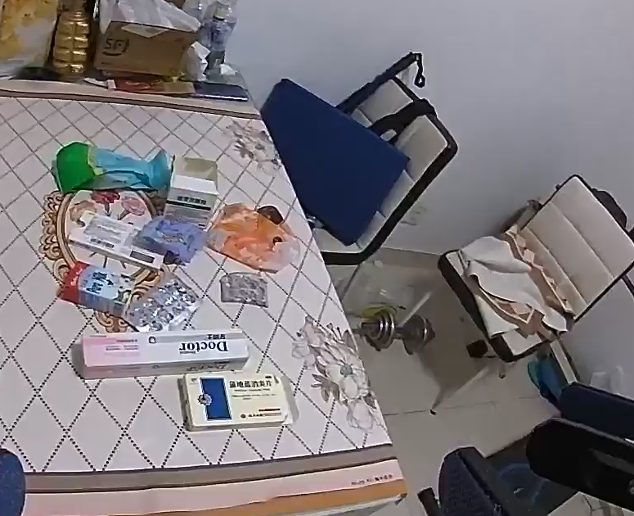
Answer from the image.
**Now determine: the spot at pixel (325, 53) or the spot at pixel (487, 263), which is farther from the camera?**
The spot at pixel (487, 263).

**Now determine: the spot at pixel (382, 210) or the spot at pixel (236, 371), which is farther from the camera?**
The spot at pixel (382, 210).

**Now determine: the spot at pixel (249, 276) or the spot at pixel (164, 72), which is farther from the camera?**
The spot at pixel (164, 72).

**What's the 3D distance the spot at pixel (325, 53) to the spot at pixel (164, 72) in meters?**
Approx. 0.50 metres.

**the camera and the spot at pixel (352, 88) less than 2 metres apart? (Y/N)**
Y.

**I need the actual distance from the spot at pixel (236, 371) to the spot at pixel (487, 263), not the on-screen one. Give it in meters.**
Approx. 1.23 metres.

**How distant is the spot at pixel (352, 88) from the spot at pixel (249, 276) in meters?**
Approx. 0.92 metres.

